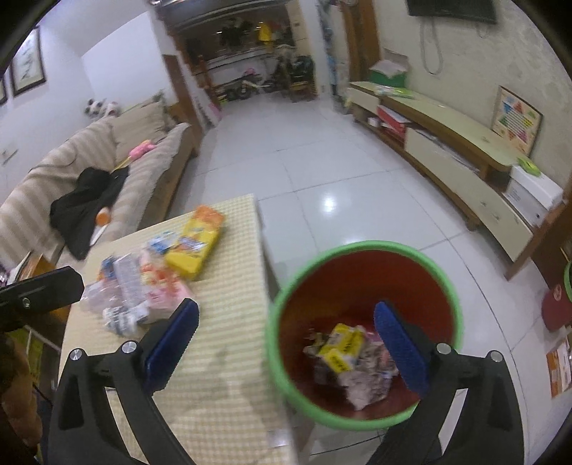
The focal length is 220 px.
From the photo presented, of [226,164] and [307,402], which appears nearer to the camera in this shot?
[307,402]

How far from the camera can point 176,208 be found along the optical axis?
1.353 metres

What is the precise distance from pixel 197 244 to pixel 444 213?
111.5 centimetres

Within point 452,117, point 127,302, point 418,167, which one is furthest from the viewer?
point 418,167

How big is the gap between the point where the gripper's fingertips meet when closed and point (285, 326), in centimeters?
15.9

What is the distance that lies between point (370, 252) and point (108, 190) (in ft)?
3.987

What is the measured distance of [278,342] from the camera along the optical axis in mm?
235

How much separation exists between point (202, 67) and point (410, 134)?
336.9cm

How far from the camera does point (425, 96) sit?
3.600 feet

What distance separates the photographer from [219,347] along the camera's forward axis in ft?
0.861

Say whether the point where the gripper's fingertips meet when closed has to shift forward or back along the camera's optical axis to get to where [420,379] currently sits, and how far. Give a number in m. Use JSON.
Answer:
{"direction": "back", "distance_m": 0.071}

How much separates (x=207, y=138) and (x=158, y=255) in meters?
2.369

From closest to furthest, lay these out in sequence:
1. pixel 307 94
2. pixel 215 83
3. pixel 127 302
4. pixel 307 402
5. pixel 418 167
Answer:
pixel 307 402, pixel 127 302, pixel 418 167, pixel 307 94, pixel 215 83

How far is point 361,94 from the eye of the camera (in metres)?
1.421

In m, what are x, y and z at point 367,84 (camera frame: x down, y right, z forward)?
(-1.311, 0.679, 1.414)

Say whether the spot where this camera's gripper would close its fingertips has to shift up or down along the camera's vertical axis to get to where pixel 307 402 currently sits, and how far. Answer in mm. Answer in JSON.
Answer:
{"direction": "down", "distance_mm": 123}

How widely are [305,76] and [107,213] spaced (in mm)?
2907

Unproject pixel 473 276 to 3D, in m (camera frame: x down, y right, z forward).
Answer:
(0.149, 0.778, 0.661)

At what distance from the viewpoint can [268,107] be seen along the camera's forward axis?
2728 millimetres

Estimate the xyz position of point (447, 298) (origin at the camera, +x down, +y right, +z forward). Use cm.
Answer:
(7.5, 20.8, 22.3)

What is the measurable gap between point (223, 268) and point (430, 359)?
1.094ft

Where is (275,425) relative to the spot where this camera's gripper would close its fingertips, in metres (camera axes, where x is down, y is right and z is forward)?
(0.173, -0.015, 0.055)

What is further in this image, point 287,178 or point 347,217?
point 287,178

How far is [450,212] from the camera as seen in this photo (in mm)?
901

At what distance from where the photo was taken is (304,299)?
1.017 feet

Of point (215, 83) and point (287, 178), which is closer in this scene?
point (287, 178)

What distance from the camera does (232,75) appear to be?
343.6 centimetres
